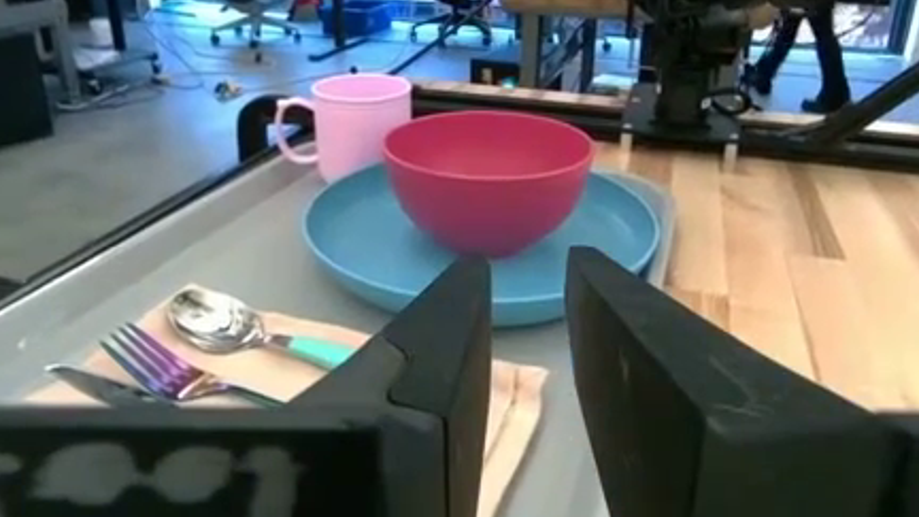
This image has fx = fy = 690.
- How far forward must the end effector still travel before its fingertips draw even with the spoon? Reply in plain English.
- The along-axis distance from the fingertips to the spoon works out to 247 millimetres.
- left/right distance from the fingertips to the spoon
Reply in plain English.
- The sideways correction needed to align the end effector with the spoon is 161 millimetres to the left.
- With respect to the TCP, which is closer, the fork or the tray at (224, 245)? Reply in plain English.
- Between the fork and the tray at (224, 245), my fingertips are closest to the fork.
- Which way is the tan napkin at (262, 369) from the hand, and how far along each of the hand's axes? Reply in plain English.
- The fingertips will meet the tan napkin after a gripper-frame move of 124 millimetres to the left, 176 millimetres down and 212 millimetres forward.
- Would you say the end effector should go up or down, in its camera view, to point directly at the spoon? Reply in plain English.
- In image space, the end effector points at the spoon after moving down.
